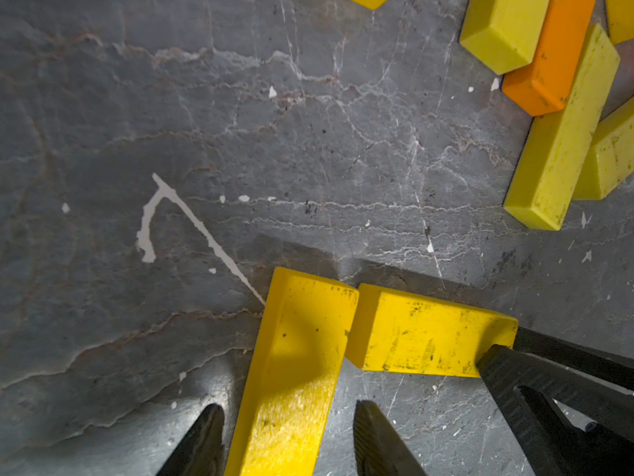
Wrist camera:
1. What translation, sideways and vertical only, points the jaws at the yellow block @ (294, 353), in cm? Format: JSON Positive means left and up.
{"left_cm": -0.1, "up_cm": 1.5}
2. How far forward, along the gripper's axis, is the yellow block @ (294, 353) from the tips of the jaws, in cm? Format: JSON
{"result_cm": 1.4}
